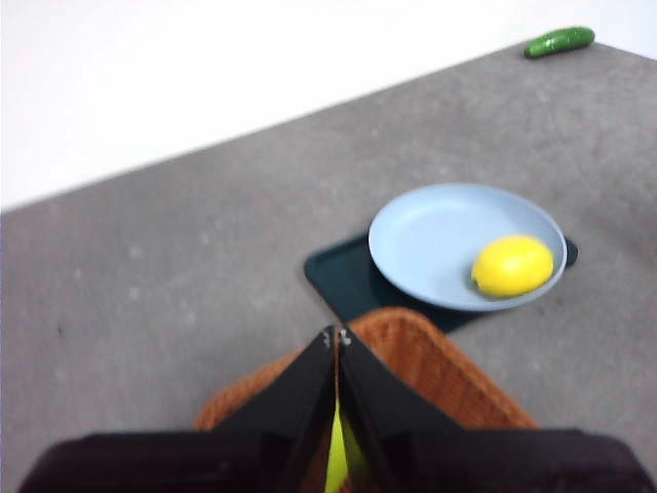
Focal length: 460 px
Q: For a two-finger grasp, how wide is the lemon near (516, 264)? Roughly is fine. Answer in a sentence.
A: The physical width of the lemon near (516, 264) comes out to 77 mm.
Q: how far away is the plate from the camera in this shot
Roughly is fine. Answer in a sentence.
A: From the viewpoint of this photo, the plate is 553 mm away.
